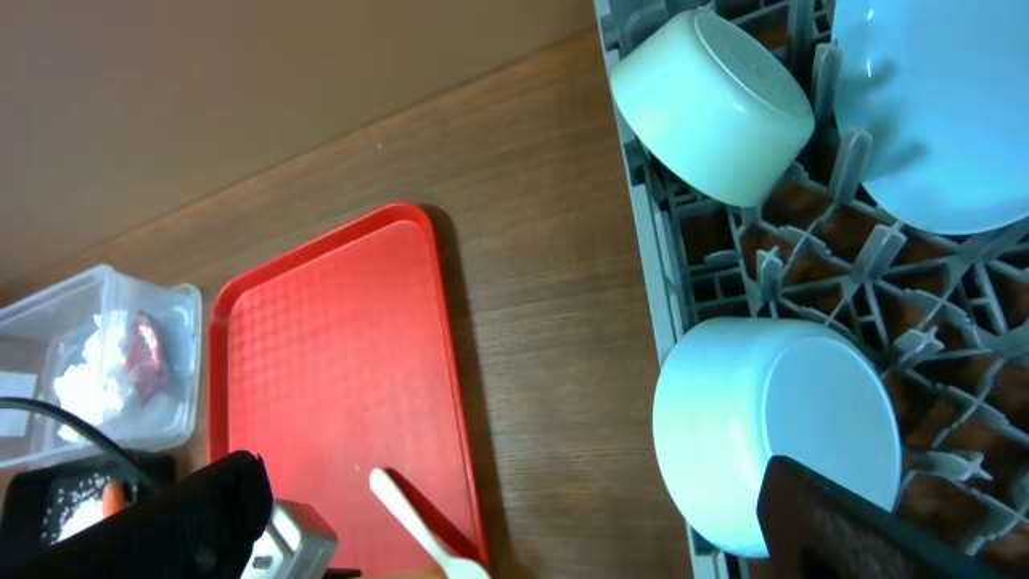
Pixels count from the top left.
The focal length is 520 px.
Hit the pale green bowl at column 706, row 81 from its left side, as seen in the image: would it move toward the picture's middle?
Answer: no
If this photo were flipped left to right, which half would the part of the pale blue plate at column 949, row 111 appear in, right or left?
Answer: left
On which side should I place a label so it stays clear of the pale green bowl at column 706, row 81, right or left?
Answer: left
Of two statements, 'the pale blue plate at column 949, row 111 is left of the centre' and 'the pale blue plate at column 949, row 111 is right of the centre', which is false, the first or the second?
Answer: the first
